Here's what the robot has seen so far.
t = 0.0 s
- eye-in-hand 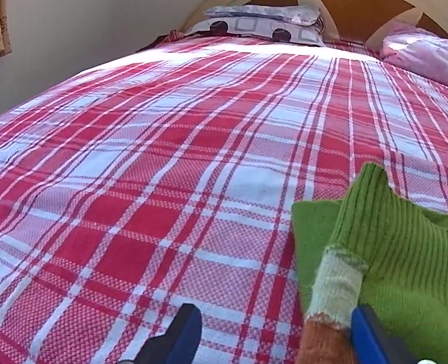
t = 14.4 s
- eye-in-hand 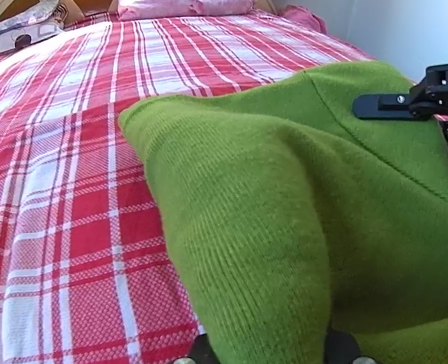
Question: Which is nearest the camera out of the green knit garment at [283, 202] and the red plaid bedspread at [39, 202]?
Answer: Closer: the green knit garment

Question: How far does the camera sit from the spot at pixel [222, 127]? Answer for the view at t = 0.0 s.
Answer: Close to 331 millimetres.

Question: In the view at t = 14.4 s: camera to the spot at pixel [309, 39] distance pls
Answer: I'd say 761 millimetres.

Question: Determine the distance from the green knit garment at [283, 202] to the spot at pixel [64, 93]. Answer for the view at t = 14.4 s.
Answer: Around 471 millimetres.

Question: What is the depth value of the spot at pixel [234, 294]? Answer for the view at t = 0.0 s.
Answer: 158 millimetres.

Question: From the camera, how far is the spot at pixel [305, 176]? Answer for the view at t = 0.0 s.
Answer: The depth is 254 millimetres.

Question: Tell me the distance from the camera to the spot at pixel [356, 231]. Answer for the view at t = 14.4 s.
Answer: The camera is 130 millimetres from the spot at pixel [356, 231].

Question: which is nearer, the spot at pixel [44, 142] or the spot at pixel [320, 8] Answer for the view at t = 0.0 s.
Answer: The spot at pixel [44, 142] is nearer the lens.

